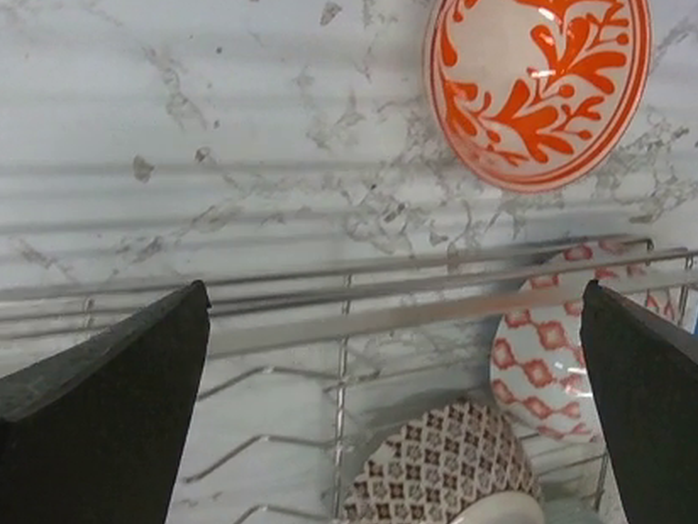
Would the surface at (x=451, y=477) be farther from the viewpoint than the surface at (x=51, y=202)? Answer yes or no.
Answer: yes
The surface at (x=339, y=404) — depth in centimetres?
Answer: approximately 35.9 cm
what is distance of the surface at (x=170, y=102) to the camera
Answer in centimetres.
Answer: approximately 27.4 cm
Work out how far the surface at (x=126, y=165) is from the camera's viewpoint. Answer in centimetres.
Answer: approximately 27.7 cm
